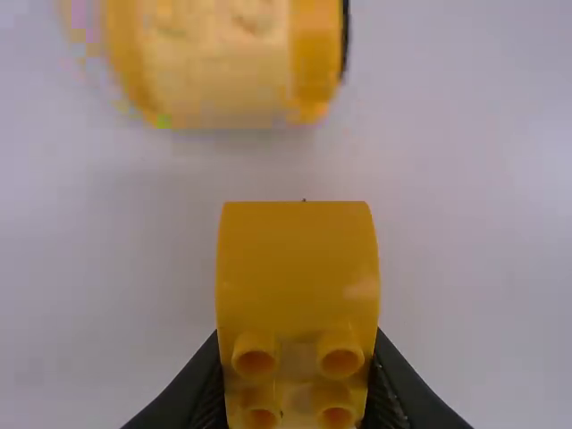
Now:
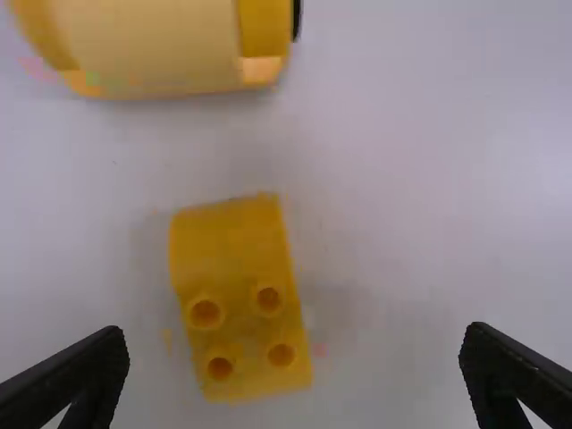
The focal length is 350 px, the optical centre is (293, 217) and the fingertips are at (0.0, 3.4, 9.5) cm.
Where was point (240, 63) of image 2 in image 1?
[293, 102]
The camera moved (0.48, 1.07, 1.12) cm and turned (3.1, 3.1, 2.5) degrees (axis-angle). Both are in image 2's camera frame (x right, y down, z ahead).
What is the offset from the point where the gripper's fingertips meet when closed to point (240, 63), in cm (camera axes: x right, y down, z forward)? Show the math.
Match in image 1: (293, 102)
Lens distortion: small
Corrected for the turn = (293, 102) rotated by (-3.1, -3.1, -2.5) degrees = (270, 123)
Parallax in y = 123 - 63 = 60 px
Pixels from centre = 123 - 217 = -94 px
Depth = (focal length · move down - pixels from centre · move ahead) / parallax = (350 · 1.07 - (-94) · 1.12) / 60 = (374.5 - (-105.28)) / 60 = 479.78 / 60 = 8.0 cm
Right of the camera = (x - centre x) · depth / focal length = (240 - 293) · 8.0 / 350 = -1.2 cm
Down from the camera = (y - centre y) · depth / focal length = (63 - 217) · 8.0 / 350 = -3.5 cm
Offset = (right, down, depth) - fingertips = (-1.2, -3.5, 8.0) - (0.0, 3.4, 9.5) = (-1.2, -6.9, -1.5) cm
If I closed now, would that point be between the fingertips? no
